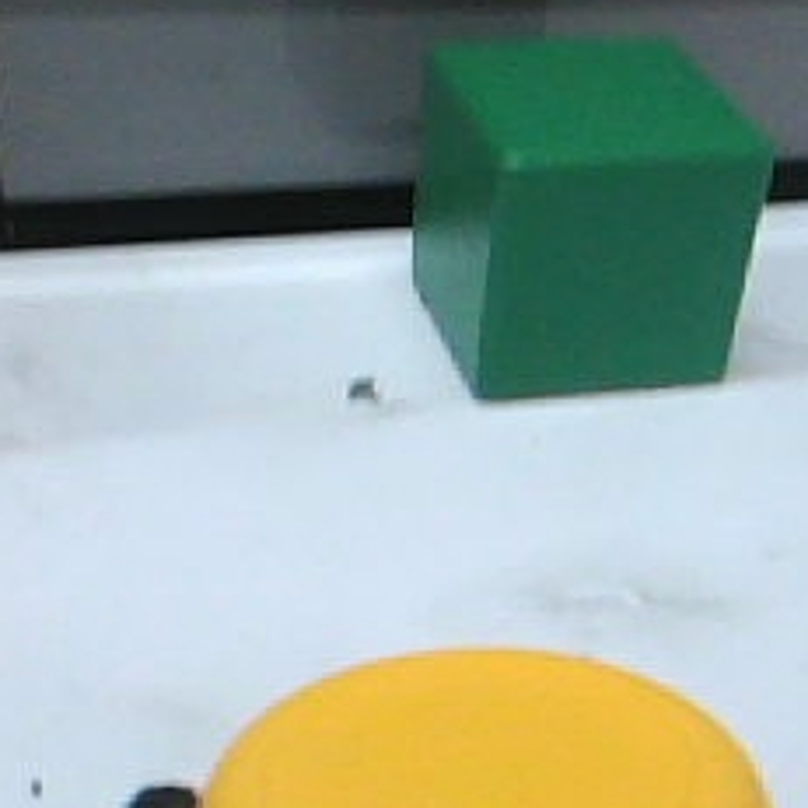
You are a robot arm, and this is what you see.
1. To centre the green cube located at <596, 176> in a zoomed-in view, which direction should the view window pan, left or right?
right
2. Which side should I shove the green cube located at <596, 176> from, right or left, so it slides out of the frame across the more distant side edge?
right
